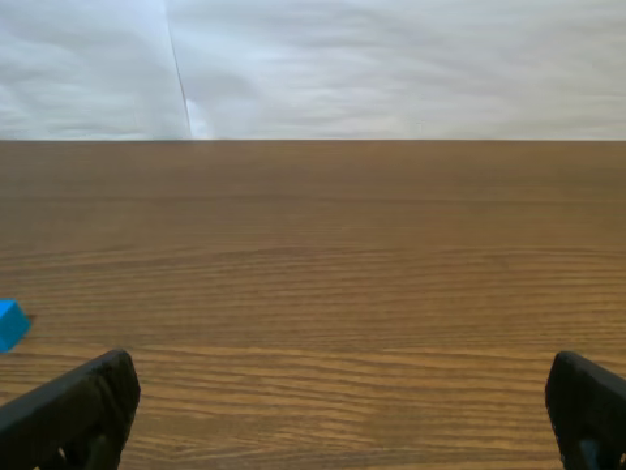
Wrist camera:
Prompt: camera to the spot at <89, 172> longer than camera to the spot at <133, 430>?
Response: yes

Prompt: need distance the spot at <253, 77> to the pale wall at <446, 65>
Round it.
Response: My estimate is 25 cm.

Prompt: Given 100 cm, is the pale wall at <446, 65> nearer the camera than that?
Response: yes

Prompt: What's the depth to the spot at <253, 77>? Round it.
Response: Approximately 57 cm.

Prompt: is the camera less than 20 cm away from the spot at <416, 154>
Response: no

